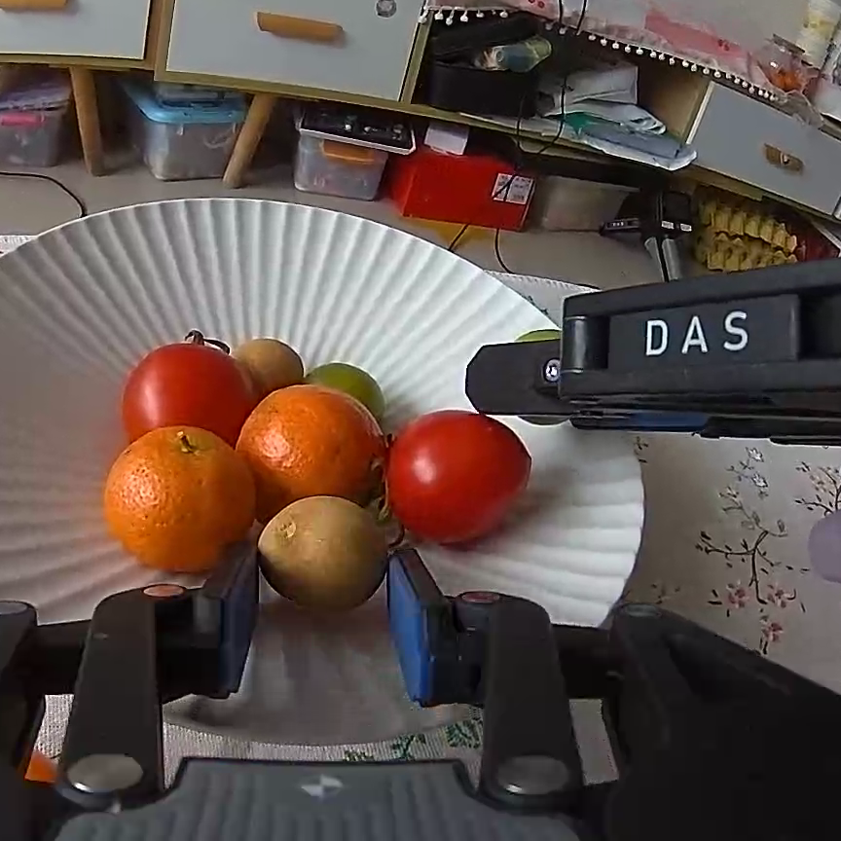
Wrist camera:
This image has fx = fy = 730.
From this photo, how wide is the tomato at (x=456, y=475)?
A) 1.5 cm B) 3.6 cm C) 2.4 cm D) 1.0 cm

B

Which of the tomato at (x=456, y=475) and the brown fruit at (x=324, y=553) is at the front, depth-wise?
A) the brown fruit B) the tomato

A

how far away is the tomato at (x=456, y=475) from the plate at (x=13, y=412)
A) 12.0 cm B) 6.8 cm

A

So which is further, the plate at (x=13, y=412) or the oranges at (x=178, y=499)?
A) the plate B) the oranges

A

